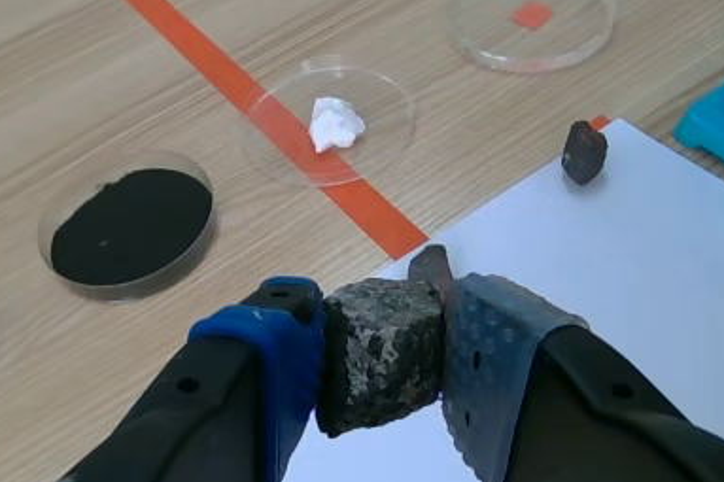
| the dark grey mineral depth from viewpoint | 5.5 inches |
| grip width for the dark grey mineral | 0.9 inches |
